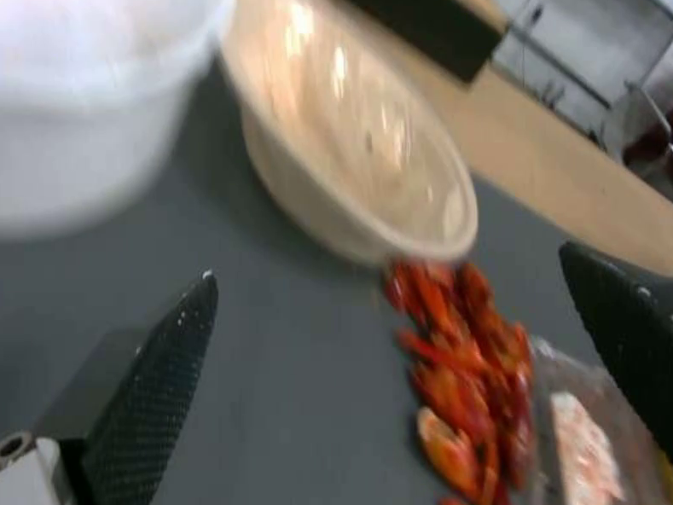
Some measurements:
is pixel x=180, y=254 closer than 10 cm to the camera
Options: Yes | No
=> No
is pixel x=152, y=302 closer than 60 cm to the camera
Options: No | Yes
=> Yes
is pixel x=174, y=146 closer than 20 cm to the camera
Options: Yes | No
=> No
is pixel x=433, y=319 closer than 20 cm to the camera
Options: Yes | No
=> No
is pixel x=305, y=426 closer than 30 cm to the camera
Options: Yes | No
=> Yes
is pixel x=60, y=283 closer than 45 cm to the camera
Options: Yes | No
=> Yes
